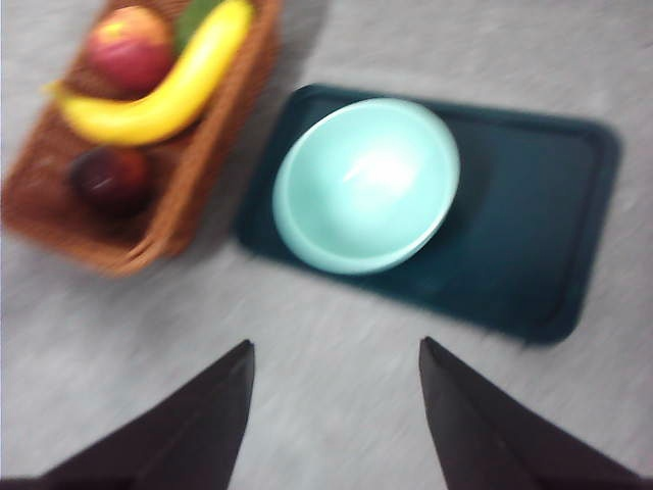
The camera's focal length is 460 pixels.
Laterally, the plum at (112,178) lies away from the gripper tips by eighteen centimetres left.
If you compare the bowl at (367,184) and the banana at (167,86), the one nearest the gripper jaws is the bowl.
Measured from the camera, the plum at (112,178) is thirty-seven centimetres away.
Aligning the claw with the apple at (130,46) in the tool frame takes eighteen centimetres left and nine centimetres up.
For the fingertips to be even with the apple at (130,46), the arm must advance thirty-four centimetres.
